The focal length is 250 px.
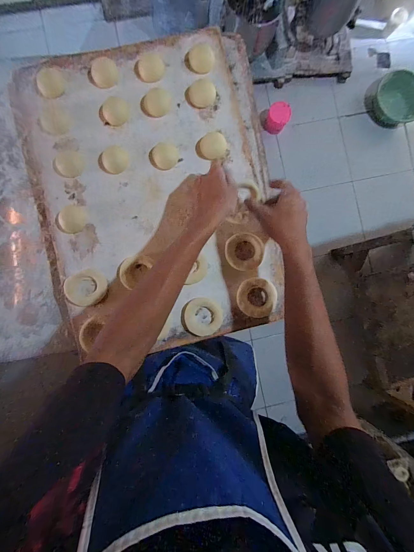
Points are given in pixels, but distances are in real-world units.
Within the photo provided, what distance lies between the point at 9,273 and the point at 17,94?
0.36m

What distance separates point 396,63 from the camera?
174.4 cm

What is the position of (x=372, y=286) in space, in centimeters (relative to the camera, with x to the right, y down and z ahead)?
(81.2, 5.1, 122.6)

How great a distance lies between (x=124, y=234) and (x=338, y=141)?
1648 mm

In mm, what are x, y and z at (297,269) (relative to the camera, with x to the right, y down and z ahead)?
(132, -10, 365)

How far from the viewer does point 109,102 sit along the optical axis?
0.49 m

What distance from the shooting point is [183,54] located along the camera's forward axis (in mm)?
501

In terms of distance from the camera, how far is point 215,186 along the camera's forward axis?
40.0 cm

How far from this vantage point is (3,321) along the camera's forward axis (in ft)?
1.68

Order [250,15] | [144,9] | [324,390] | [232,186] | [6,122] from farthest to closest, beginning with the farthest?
1. [144,9]
2. [250,15]
3. [6,122]
4. [232,186]
5. [324,390]

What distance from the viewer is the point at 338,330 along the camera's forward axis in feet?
4.74

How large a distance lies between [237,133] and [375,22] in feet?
6.78

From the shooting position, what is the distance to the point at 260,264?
19.10 inches

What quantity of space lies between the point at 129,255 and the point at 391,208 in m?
1.72

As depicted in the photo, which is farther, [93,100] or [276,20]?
[276,20]

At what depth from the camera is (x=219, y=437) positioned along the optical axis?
1.001 feet

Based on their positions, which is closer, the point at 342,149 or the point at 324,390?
the point at 324,390

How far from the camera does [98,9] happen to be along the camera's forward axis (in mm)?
1439

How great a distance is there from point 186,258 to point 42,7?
2001 mm

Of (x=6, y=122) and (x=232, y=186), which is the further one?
(x=6, y=122)

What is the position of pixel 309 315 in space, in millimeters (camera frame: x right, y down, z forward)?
(148, 58, 359)

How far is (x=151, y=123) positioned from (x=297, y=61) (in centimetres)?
149.7

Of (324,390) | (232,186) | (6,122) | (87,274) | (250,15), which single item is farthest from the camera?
(250,15)
